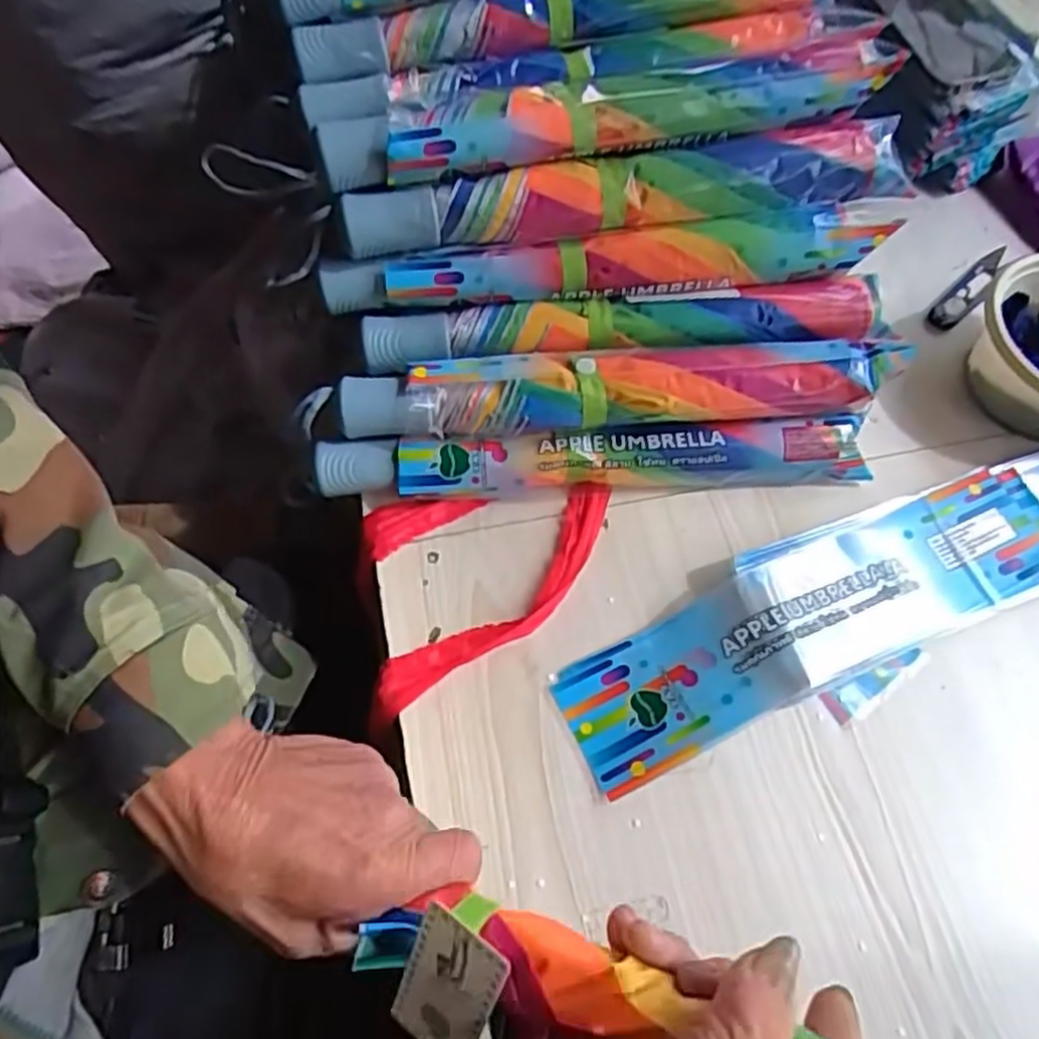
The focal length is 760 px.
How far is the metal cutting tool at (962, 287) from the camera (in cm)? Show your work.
Edge pixels: (927, 324), (1006, 249)
True span across the view ≈ 8.7 cm
Span in pixels = √((1006 − 927)² + (324 − 249)²) = 109 px
Depth = focal length × true span ÷ span in pixels = 760 × 8.7 ÷ 109 = 60.7 cm
